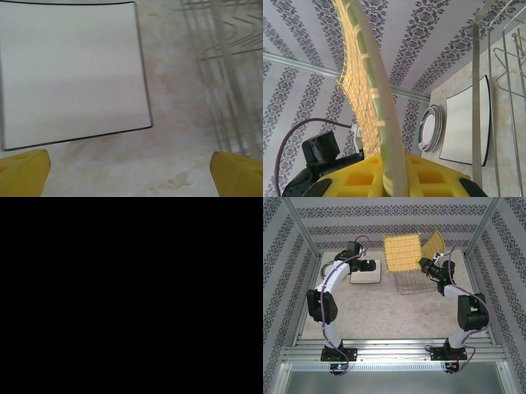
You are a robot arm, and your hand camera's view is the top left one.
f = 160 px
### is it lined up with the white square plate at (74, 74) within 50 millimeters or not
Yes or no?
No.

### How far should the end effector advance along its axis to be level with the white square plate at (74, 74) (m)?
About 0.185 meters.

